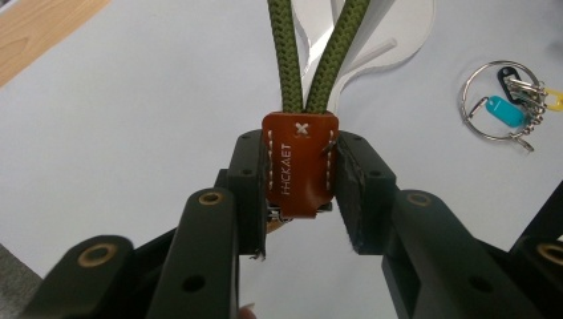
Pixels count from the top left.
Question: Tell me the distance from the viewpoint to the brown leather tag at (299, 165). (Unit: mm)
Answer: 100 millimetres.

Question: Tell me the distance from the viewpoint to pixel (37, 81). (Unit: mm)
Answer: 290 millimetres.

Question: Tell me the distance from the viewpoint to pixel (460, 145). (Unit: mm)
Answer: 327 millimetres.

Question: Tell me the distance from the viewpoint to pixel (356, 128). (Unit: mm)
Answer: 317 millimetres.

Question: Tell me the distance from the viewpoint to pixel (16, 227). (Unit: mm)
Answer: 270 millimetres.

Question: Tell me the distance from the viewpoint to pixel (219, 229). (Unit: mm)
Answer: 65 millimetres.

